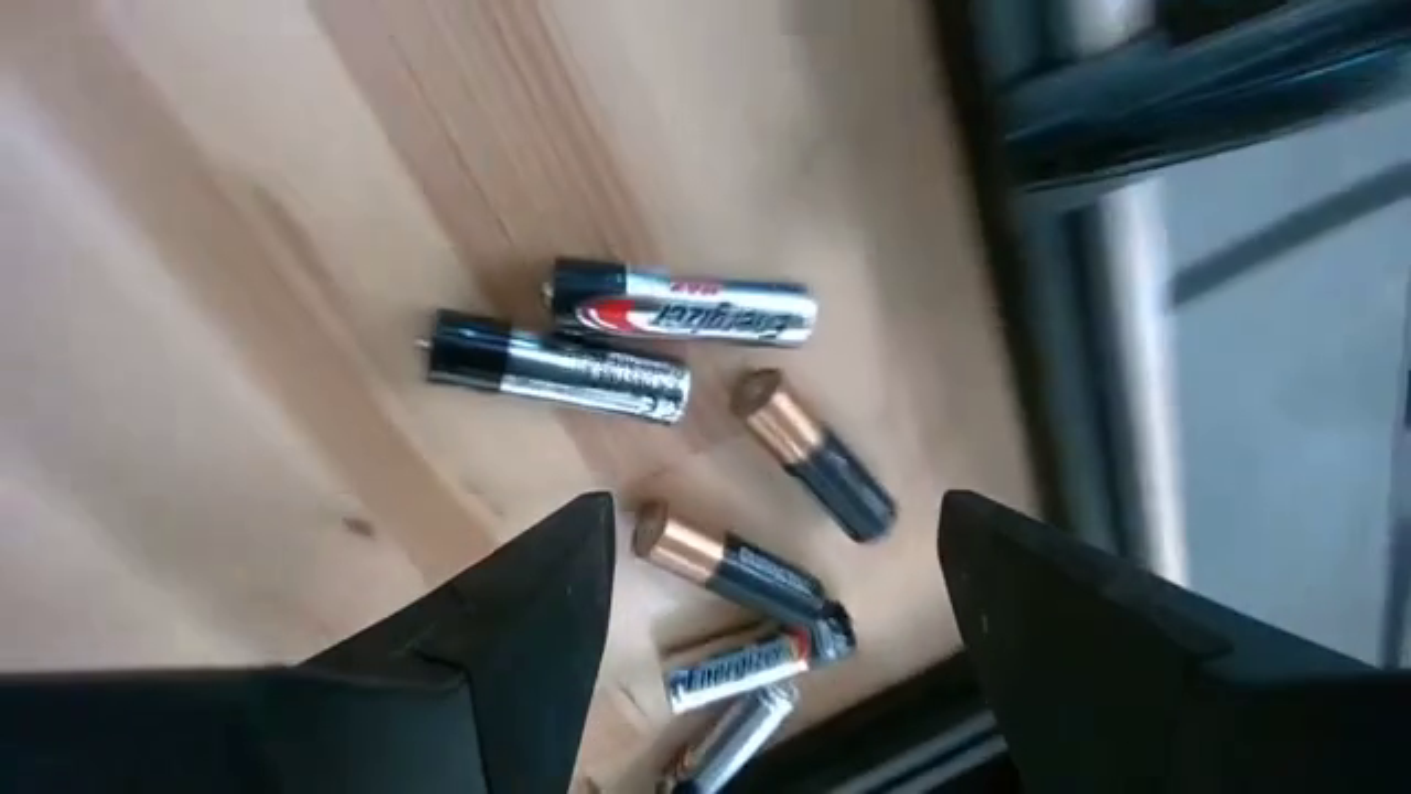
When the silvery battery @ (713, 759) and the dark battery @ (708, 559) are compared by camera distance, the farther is the silvery battery.
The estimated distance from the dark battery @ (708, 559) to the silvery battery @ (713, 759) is 66 millimetres.
